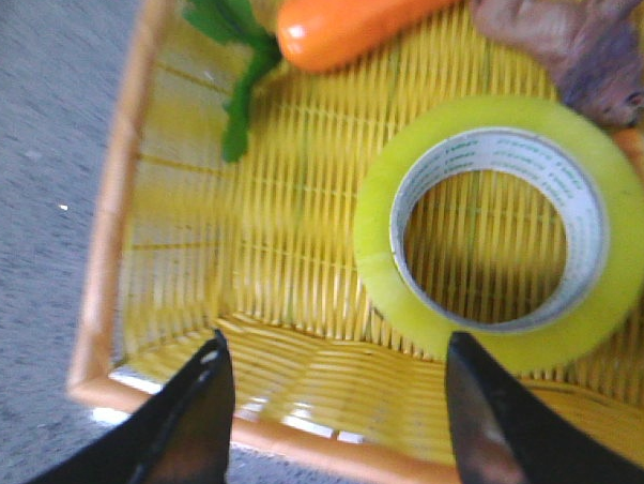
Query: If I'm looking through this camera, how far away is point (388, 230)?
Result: 0.214 metres
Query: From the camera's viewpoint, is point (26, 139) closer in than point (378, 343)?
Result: no
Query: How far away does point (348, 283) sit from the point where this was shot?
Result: 0.264 metres
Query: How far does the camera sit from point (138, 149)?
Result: 0.243 metres
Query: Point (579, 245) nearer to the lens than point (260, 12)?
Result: yes
